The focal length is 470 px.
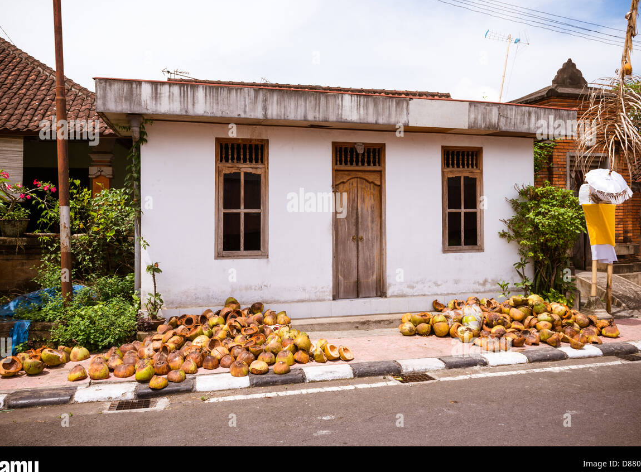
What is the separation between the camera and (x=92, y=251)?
27.2 feet

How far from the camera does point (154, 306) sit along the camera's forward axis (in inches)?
291

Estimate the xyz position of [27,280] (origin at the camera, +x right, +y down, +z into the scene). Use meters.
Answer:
(-5.39, 0.82, 8.67)

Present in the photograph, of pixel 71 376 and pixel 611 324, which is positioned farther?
pixel 611 324

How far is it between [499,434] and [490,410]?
0.63m

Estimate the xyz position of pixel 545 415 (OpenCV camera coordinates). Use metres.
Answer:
(2.22, 1.78, 4.71)

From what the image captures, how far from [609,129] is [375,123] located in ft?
16.3

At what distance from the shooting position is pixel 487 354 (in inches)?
270

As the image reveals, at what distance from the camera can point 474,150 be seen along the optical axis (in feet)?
31.0

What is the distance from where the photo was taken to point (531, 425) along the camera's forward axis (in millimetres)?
4457

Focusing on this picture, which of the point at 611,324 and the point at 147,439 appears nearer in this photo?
the point at 147,439

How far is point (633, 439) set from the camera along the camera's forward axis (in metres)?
4.15

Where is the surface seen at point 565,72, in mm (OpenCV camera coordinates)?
(6247, -4166, 12043)

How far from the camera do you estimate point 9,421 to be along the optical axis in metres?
4.73

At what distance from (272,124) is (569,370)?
5.83 m

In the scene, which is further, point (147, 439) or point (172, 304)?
point (172, 304)

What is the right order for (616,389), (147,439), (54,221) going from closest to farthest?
(147,439), (616,389), (54,221)

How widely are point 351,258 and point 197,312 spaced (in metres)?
2.90

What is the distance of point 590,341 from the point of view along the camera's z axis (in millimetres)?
7441

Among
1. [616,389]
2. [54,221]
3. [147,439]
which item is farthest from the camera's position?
[54,221]

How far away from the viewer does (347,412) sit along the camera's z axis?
4854 millimetres

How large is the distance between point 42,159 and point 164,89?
629 cm

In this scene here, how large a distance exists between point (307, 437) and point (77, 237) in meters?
5.93
